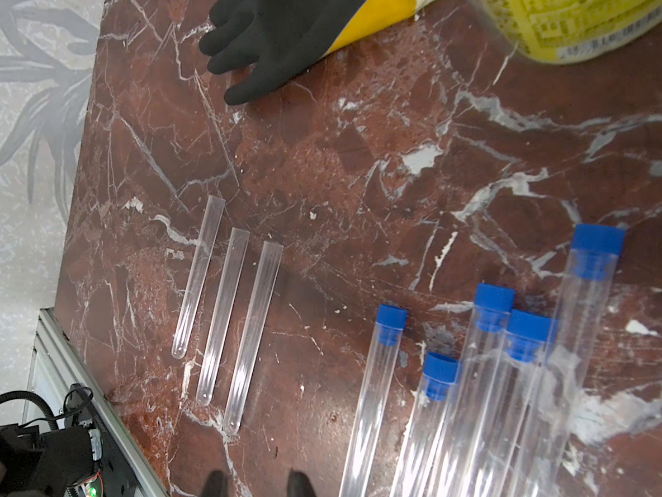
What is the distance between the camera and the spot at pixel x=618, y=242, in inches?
About 6.9in.
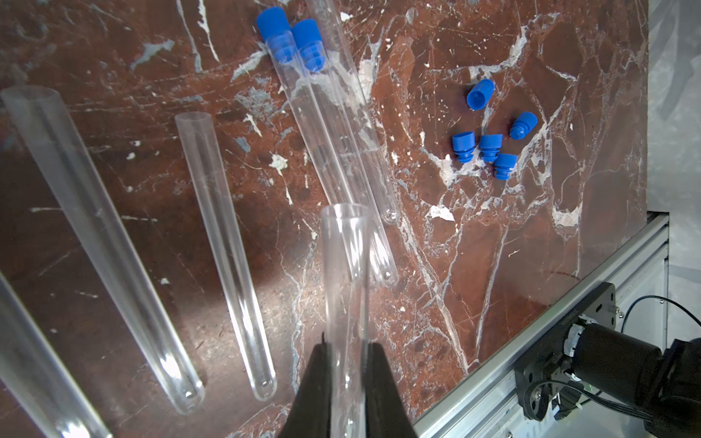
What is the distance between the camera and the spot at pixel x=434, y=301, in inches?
About 8.1in.
